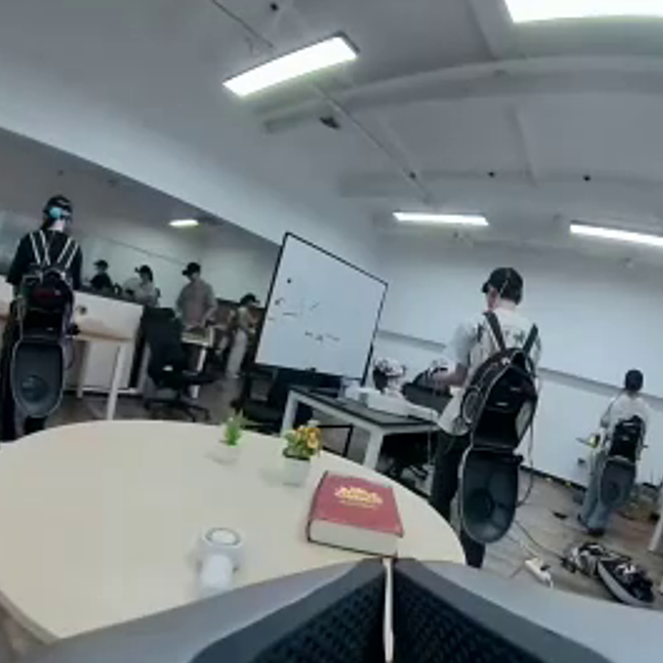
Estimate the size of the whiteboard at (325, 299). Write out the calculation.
Actual span ≈ 87.3 cm
Edge pixels: (308, 369), (336, 258)
Apparent span = √((336 - 308)² + (369 - 258)²) = 114 px
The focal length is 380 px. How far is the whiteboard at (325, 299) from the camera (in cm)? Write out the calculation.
Distance from the camera = focal length × actual span / apparent span = 380 × 87.3 / 114 = 291.0 cm
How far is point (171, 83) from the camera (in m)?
2.928
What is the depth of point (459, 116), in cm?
322.1
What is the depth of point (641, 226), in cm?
348.4
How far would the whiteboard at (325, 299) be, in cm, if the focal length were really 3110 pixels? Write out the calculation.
Distance from the camera = focal length × actual span / apparent span = 3110 × 87.3 / 114 = 2381.6 cm
